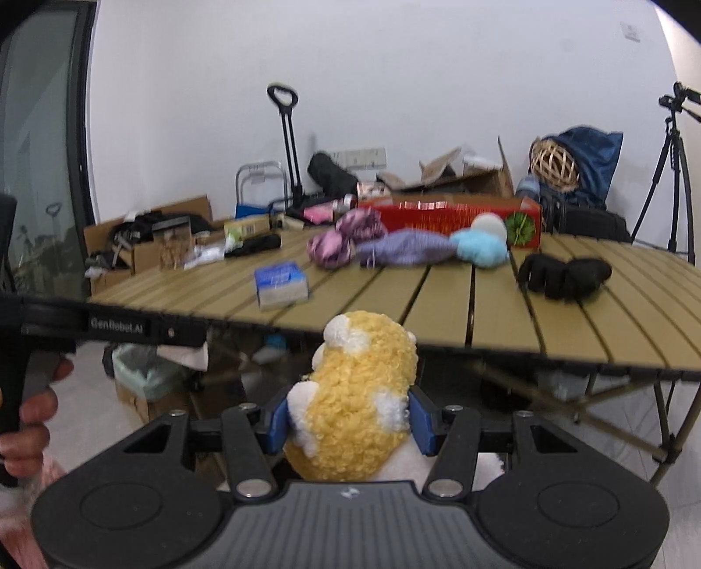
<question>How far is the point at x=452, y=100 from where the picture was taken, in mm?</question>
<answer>Somewhere near 1026 millimeters.</answer>
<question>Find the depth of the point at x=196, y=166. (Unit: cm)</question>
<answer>About 152.9 centimeters.</answer>
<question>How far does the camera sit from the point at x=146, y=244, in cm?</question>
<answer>Depth: 103.5 centimeters.</answer>
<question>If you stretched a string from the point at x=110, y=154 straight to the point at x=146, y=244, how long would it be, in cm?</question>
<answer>roughly 106.0 centimeters</answer>
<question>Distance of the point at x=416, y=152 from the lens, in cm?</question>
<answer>It's about 117.5 centimeters away.</answer>
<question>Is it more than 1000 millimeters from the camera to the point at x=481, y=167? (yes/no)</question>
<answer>no</answer>
